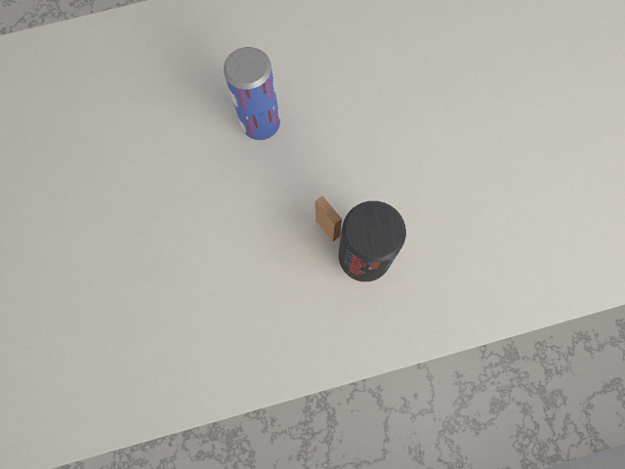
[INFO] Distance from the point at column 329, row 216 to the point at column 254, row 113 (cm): 15.7 cm
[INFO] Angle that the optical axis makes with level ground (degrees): 75 degrees
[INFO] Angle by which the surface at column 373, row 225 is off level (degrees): 0 degrees
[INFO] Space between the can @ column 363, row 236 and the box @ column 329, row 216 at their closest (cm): 0.7 cm
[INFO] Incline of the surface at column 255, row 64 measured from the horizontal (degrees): 0 degrees
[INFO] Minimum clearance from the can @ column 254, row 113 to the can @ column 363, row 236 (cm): 16.9 cm
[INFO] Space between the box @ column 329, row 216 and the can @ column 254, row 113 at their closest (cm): 12.8 cm
